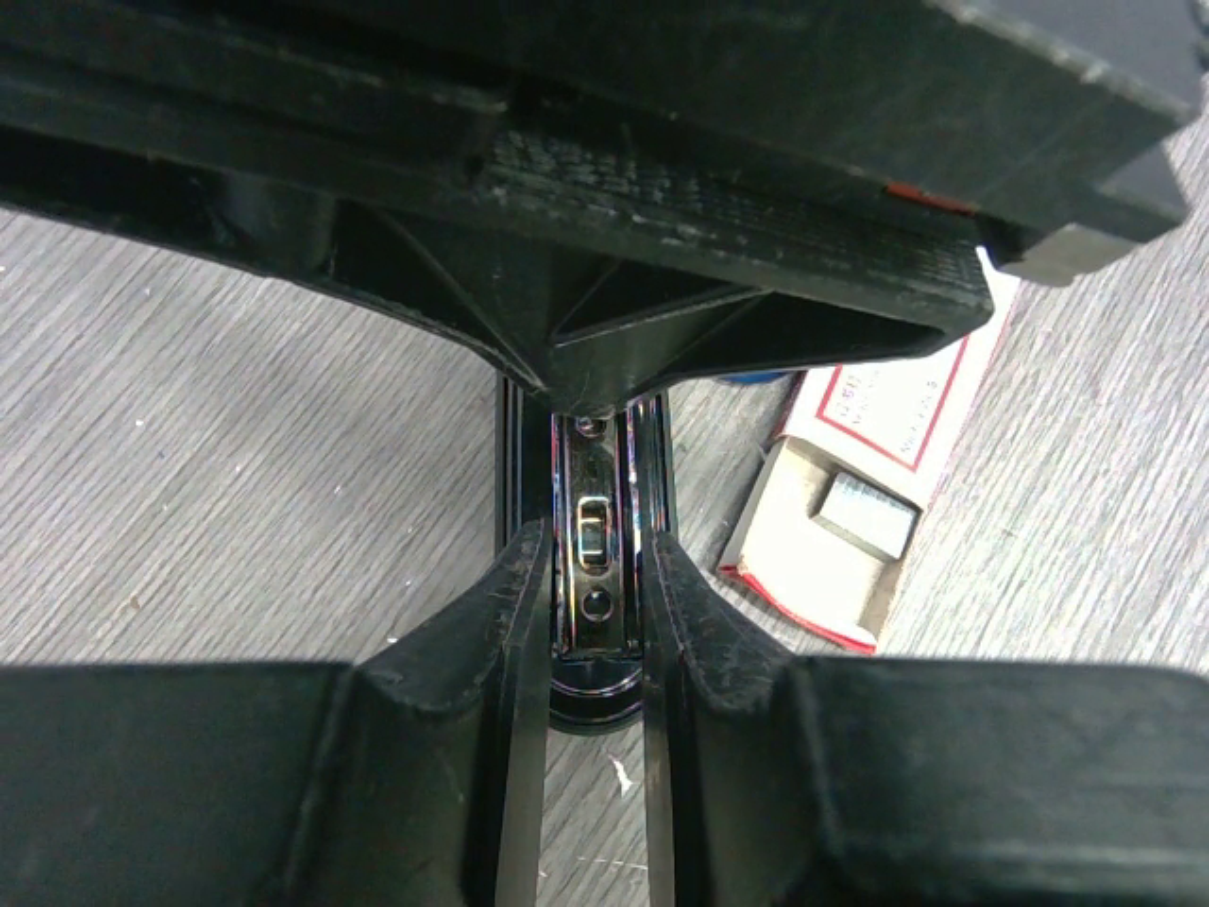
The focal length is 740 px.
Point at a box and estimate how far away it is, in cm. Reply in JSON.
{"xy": [858, 458], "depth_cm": 16.3}
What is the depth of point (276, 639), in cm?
16.1
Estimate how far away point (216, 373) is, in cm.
17.3
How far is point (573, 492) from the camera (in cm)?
14.3
